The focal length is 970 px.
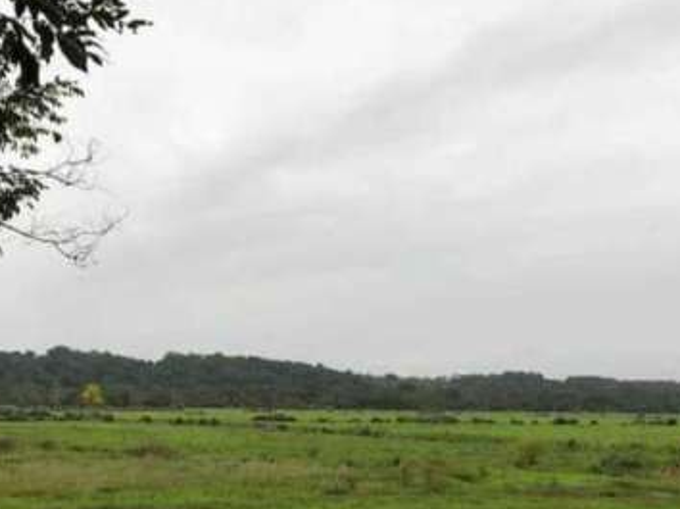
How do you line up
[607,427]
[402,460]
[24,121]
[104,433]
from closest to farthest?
[24,121], [402,460], [104,433], [607,427]

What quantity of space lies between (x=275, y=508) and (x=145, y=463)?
48.2 ft

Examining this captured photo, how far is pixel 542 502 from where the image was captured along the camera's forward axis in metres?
26.6

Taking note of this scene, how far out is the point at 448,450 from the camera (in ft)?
161

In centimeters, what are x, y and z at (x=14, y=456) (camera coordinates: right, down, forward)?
(-1424, 884, 4117)

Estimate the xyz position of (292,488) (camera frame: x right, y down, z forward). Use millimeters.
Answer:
(-1444, 7086, 29239)

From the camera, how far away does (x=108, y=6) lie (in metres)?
3.37

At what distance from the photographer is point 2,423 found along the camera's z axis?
6786cm

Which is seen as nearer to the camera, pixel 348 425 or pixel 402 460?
pixel 402 460

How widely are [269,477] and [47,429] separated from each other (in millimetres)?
32031

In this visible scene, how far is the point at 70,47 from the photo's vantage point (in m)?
2.85

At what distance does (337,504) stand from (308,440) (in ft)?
98.5

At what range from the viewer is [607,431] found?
2901 inches

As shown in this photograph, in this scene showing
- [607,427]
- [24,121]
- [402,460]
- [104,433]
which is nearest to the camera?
[24,121]

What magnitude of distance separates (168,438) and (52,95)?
4501 centimetres

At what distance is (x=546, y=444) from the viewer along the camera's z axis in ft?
175

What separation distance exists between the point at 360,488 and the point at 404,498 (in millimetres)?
2493

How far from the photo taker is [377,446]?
169 ft

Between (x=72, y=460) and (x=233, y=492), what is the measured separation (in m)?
14.0

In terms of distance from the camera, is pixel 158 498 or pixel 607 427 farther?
pixel 607 427

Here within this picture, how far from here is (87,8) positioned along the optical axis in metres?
3.29

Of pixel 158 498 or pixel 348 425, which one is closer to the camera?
pixel 158 498

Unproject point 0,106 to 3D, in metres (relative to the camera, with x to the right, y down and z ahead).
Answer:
(-3.09, -1.35, 8.57)
